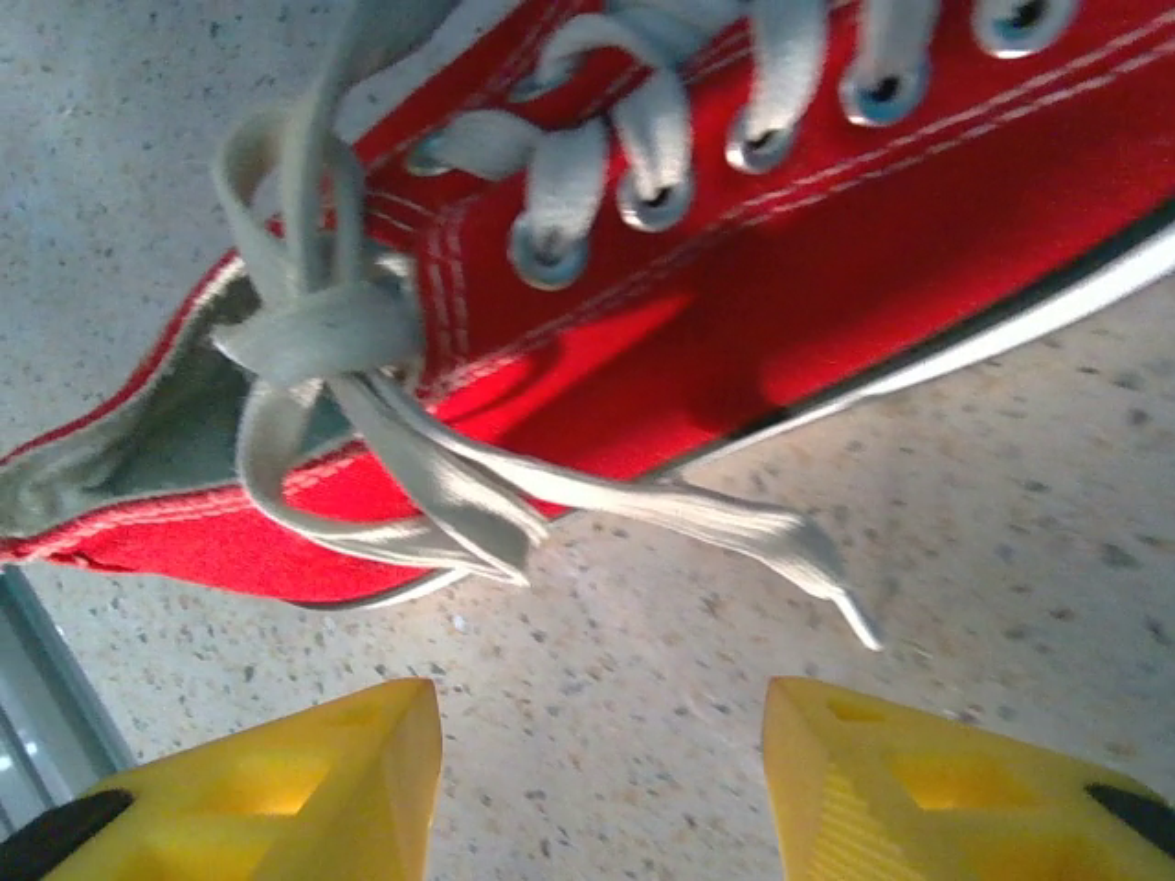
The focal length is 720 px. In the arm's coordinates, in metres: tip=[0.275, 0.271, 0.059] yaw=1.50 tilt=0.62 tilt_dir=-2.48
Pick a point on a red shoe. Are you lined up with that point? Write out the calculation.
Red shoe: at (841, 202)
Spot straight below the gripper: (711, 625)
Gap right in the picture ≈ 0.029 m
Gap up in the picture ≈ 0.065 m
Picture right, in the arm's axes = (cos(yaw), sin(yaw)) = (cos(1.50), sin(1.50)) = (0.071, 0.997)
Picture up, in the arm's axes = (-sin(yaw), cos(yaw)) = (-0.997, 0.071)
Move = gap right × picture right + gap up × picture up = 0.029 × (0.071, 0.997) + 0.065 × (-0.997, 0.071) = (-0.063, 0.034) m
Target = tip + move = (0.275, 0.271) + (-0.063, 0.034) = (0.212, 0.305) m
Distance to move = √((-0.063)² + 0.034²) = 0.072 m
Lined up (within 0.02 m)? 0.072 ≥ 0.02, so no
